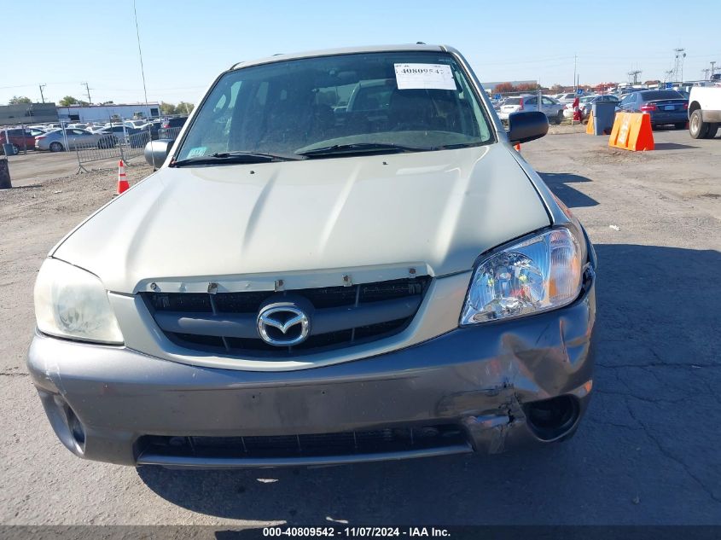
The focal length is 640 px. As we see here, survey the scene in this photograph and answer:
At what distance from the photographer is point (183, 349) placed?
80.7 inches

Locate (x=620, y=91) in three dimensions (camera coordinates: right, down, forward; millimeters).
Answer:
(21267, -14573, 52531)

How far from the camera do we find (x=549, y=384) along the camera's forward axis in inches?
80.7

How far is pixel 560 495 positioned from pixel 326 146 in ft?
6.25

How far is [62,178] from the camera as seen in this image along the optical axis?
57.5ft

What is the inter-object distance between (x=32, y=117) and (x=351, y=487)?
66.9 m

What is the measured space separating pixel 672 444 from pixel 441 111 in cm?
193

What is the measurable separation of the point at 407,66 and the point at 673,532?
262cm

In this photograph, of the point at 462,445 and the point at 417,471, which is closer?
the point at 462,445

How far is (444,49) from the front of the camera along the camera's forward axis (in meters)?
3.86

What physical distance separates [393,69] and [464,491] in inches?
90.2

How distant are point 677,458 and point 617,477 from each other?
307mm

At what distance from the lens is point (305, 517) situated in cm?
243

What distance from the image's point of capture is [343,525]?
237cm

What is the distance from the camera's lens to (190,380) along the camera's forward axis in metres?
2.00

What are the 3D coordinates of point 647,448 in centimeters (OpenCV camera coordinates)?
(122, 76, 274)

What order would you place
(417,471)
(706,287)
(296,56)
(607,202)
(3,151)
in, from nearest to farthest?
(417,471) → (296,56) → (706,287) → (607,202) → (3,151)

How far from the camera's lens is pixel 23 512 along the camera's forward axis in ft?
8.41

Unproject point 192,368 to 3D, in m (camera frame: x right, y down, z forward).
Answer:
(-0.53, 0.31, 2.01)

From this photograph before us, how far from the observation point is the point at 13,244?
26.2 feet

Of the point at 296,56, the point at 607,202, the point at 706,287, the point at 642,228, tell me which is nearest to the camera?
the point at 296,56

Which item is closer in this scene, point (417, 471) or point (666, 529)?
point (666, 529)
